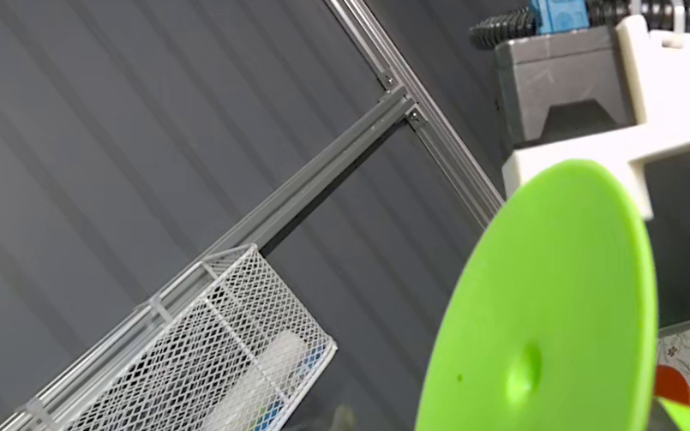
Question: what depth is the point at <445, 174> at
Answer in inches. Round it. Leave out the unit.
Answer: 34

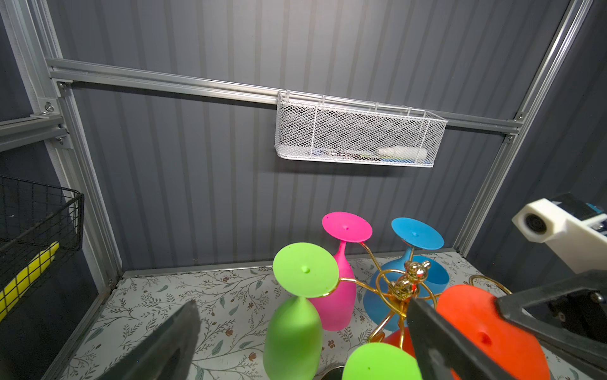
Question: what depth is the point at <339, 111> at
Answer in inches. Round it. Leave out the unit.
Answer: 16

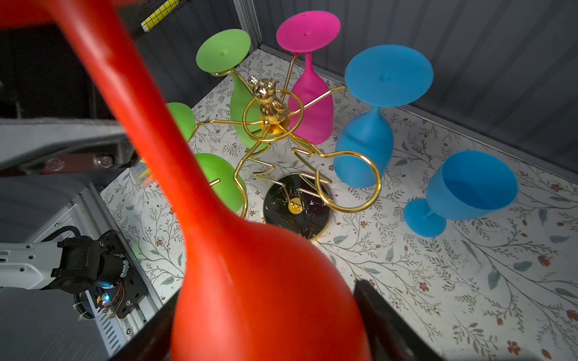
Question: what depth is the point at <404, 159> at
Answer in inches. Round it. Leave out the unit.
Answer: 19

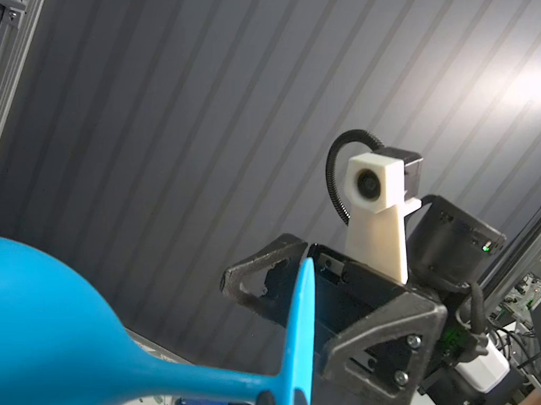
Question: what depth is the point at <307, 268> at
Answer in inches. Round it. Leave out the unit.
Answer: 5

